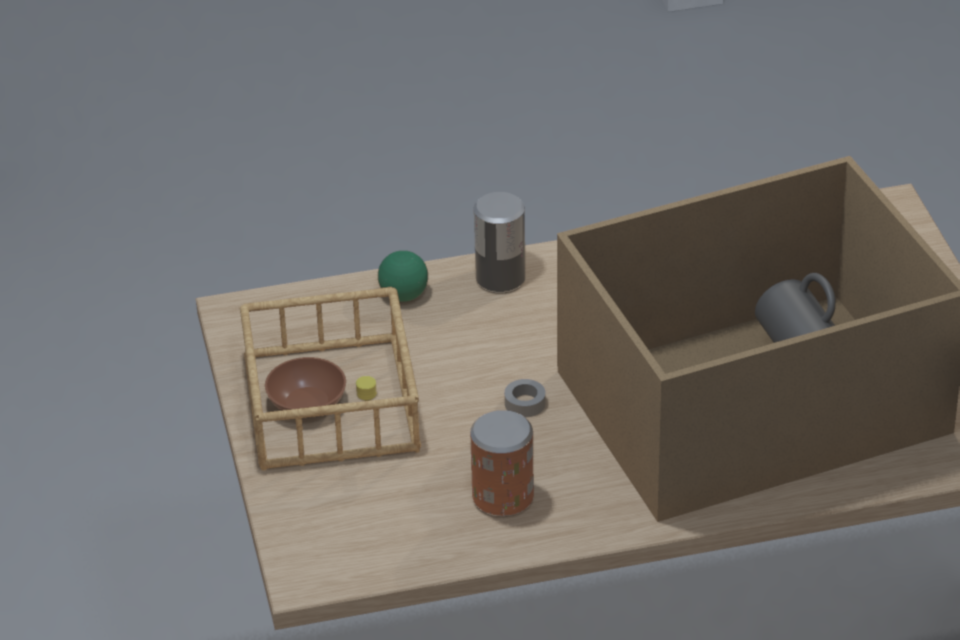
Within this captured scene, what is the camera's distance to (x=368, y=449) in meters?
3.341

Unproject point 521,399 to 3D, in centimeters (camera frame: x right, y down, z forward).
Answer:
(5.2, 9.9, 342.6)

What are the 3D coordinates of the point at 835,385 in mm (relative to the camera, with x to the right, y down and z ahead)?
(418, 77, 3226)

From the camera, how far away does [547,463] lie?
3.333 metres

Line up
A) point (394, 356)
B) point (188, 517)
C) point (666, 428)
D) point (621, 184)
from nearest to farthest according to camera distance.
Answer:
1. point (666, 428)
2. point (394, 356)
3. point (188, 517)
4. point (621, 184)

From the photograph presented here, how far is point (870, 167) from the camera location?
5158 mm

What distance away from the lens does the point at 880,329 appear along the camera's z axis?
319.9cm

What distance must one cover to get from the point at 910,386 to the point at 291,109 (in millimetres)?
2299

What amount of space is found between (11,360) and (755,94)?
155.7 centimetres

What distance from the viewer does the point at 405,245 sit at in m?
5.002

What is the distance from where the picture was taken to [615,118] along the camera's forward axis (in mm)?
5299

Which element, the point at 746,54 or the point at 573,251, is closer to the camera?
the point at 573,251

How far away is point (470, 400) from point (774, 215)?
446 millimetres

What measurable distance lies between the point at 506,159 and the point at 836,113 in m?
0.652

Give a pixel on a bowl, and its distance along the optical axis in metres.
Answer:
[305,383], 3.448 metres

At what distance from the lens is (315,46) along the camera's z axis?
5.514 meters

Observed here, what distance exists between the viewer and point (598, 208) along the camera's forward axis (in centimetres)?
507.7

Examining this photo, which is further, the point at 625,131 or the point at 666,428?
the point at 625,131
